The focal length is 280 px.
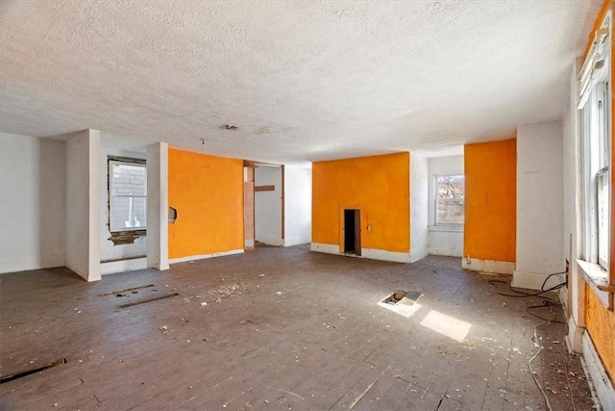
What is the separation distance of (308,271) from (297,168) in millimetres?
4774

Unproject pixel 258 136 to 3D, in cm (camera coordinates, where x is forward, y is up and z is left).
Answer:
(504, 123, 88)

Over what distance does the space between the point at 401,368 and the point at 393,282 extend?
2.68 m

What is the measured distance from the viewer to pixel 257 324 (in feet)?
10.1

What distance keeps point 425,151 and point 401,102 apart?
3.59 m

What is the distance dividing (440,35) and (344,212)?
5872 millimetres

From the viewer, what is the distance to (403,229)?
6578 mm

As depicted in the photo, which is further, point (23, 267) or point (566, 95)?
point (23, 267)

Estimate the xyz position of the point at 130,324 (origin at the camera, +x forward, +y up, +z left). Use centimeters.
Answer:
(308, -129, 193)

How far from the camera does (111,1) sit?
1.68m

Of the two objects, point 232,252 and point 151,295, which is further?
point 232,252

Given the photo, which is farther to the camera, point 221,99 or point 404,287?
point 404,287

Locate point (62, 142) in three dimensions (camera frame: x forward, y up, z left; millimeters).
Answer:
(5836, 1287, 5041)

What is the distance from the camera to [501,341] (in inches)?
107

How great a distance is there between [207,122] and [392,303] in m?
3.69

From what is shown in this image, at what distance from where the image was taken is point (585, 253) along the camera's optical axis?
2.33 m

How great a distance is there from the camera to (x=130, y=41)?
2104mm

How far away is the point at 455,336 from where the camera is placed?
2.82m

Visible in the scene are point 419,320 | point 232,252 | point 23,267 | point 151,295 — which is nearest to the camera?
point 419,320

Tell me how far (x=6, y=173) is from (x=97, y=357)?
5.13 meters

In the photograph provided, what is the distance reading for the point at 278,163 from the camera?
8.52 meters

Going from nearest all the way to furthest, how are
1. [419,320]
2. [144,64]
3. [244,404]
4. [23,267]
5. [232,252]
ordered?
[244,404] → [144,64] → [419,320] → [23,267] → [232,252]

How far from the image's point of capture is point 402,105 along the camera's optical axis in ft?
11.4
